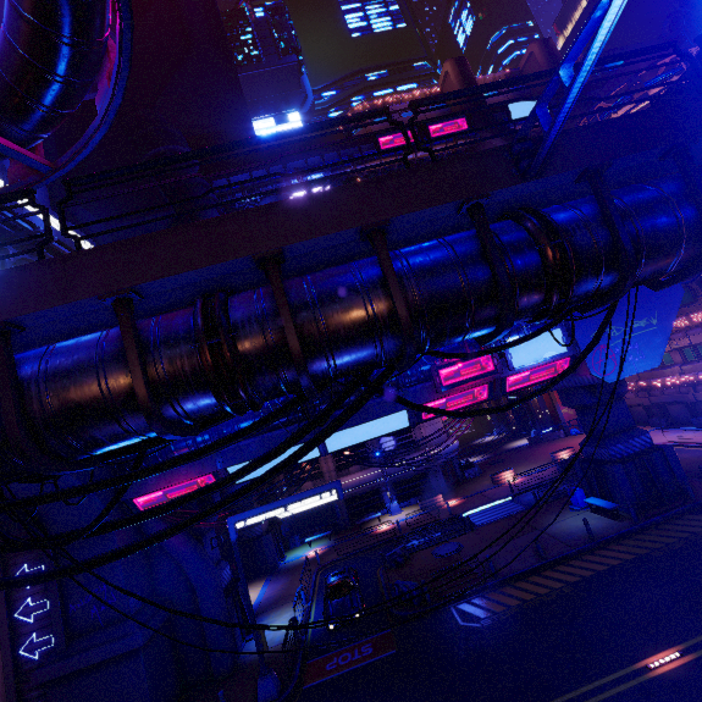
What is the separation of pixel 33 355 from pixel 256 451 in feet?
50.5

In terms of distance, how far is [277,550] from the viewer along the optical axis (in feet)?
116

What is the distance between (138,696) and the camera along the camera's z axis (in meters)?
17.1

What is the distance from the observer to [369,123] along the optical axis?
583cm

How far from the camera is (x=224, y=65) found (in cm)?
6132

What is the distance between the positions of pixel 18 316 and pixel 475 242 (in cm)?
611

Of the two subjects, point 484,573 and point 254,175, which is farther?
point 254,175

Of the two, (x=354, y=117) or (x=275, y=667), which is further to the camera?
(x=275, y=667)

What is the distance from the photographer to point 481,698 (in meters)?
13.2

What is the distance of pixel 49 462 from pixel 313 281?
4136 millimetres

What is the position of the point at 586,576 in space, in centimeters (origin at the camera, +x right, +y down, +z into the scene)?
(1074, 1022, 1788)

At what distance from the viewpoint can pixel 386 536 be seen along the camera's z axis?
32361 millimetres

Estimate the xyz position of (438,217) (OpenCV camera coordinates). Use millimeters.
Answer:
(1359, -2063, 5895)

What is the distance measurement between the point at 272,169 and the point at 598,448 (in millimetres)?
51769

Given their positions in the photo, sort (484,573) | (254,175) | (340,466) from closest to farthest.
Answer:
(484,573)
(340,466)
(254,175)

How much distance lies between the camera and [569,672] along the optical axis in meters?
13.1

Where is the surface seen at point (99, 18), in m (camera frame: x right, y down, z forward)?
(-4.14, -5.49, 6.34)

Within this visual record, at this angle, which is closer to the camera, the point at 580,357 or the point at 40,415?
the point at 40,415

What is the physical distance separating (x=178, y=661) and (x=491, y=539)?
719 inches

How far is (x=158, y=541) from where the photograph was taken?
6.46 m

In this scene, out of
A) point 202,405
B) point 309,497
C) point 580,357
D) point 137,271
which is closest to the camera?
point 137,271

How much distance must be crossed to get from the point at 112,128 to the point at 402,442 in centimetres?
4743

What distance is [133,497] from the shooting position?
63.9ft
